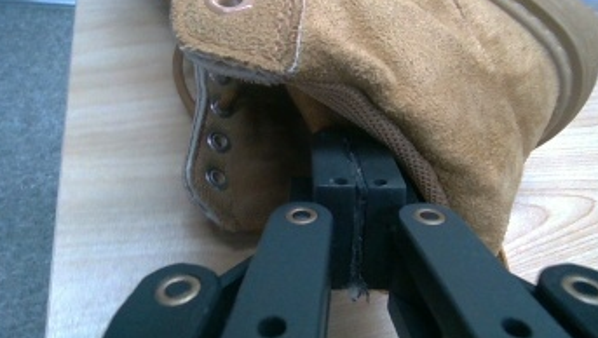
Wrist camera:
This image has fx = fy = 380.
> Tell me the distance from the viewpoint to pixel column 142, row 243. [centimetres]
13.8 centimeters
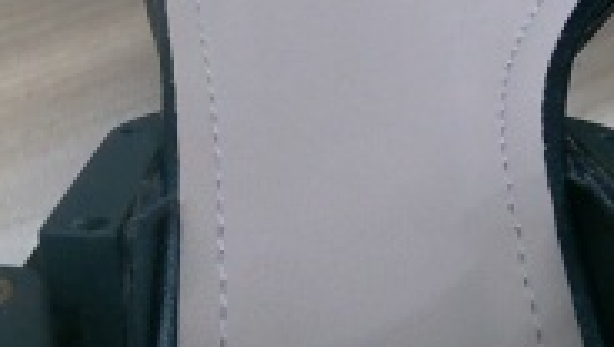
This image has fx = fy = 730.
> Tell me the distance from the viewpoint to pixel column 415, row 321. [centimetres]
7.9 centimeters
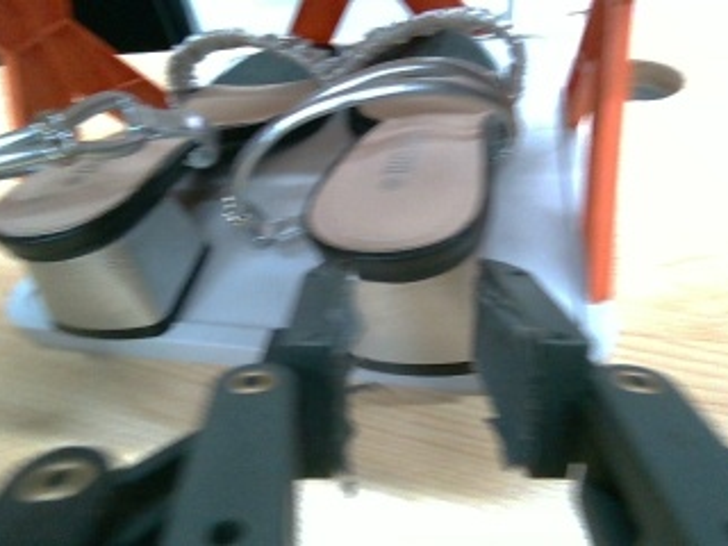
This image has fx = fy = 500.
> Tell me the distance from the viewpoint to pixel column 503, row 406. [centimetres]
8.6 centimeters
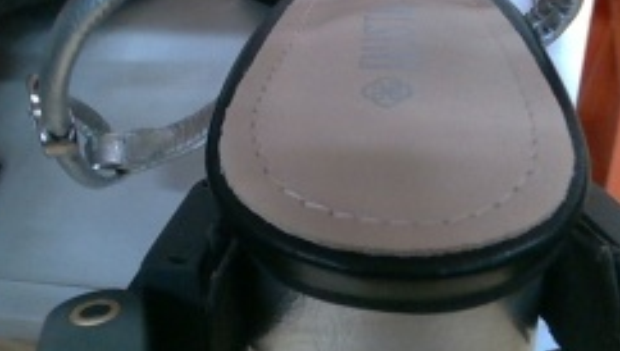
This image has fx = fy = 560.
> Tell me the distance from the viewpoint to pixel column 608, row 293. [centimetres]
6.9 centimeters
